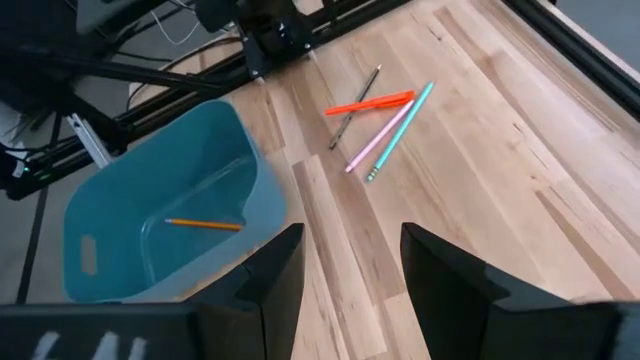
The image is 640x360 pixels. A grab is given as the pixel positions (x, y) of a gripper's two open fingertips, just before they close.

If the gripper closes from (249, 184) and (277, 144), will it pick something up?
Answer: Yes

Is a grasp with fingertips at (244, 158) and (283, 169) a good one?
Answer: No

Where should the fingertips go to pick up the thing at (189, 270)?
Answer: [[228, 231], [256, 254]]

